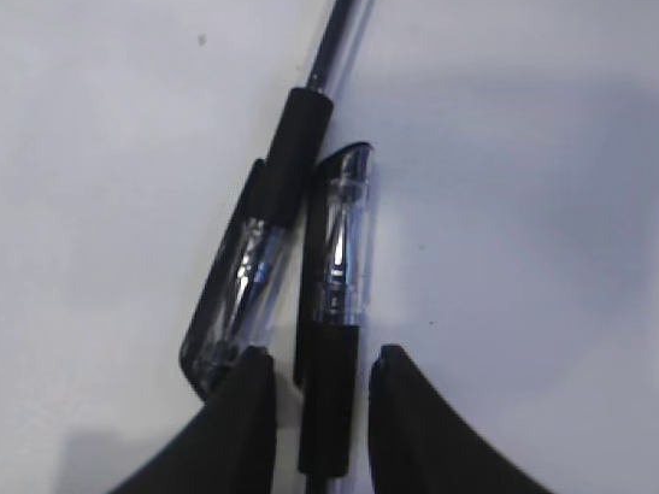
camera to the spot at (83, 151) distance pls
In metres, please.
0.128 m
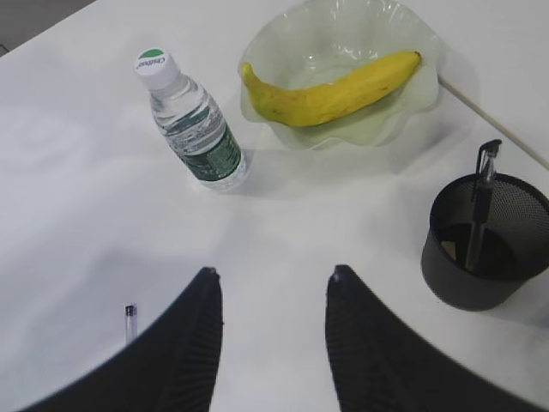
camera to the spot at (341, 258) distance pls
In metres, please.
0.413 m
